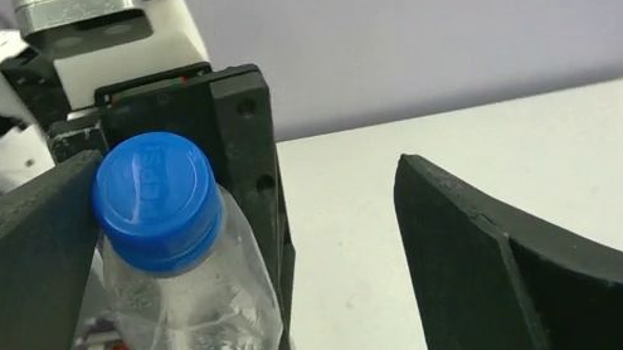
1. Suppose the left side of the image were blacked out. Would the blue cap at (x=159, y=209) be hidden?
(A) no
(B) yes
B
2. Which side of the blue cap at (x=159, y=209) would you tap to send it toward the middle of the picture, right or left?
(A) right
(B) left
B
